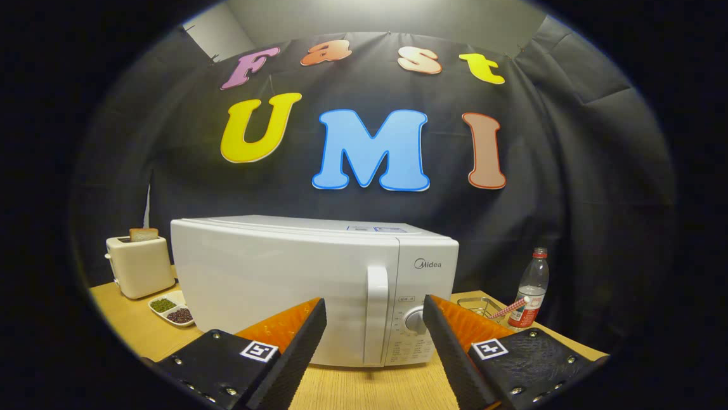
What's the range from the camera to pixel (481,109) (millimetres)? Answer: roughly 583 millimetres
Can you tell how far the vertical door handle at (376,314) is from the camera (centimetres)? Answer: roughly 18.4 centimetres
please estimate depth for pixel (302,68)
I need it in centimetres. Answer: roughly 65.4 centimetres
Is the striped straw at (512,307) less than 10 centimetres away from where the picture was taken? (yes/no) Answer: no
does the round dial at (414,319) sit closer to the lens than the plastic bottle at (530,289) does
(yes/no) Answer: yes
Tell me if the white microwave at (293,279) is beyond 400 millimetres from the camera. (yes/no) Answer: no
